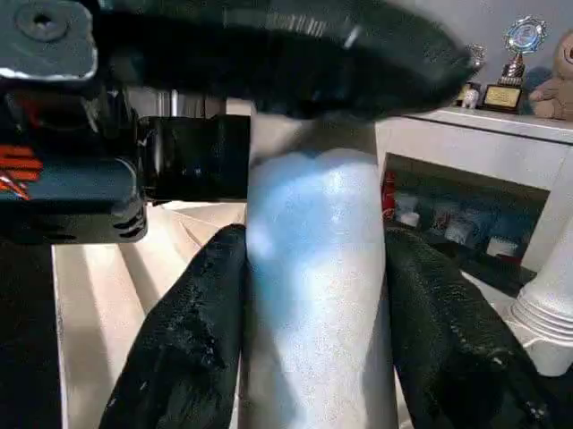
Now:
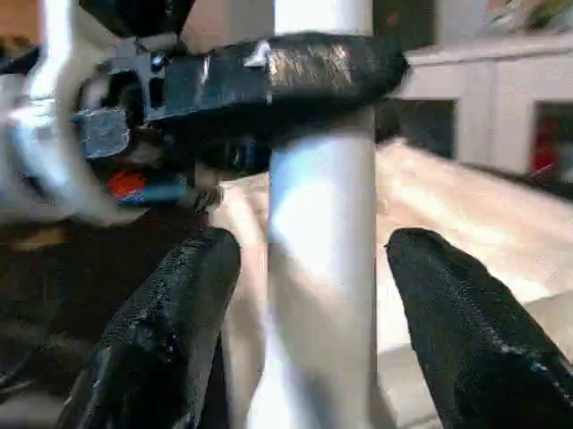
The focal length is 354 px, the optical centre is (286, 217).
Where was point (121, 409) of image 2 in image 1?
on the gripper
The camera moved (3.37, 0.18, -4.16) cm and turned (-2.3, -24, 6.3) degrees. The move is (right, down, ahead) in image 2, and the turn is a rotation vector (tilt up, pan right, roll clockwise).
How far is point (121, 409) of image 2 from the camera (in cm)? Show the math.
Same point in image 1: it moves with the camera, so can't triangulate
Depth ≈ 4.6 cm
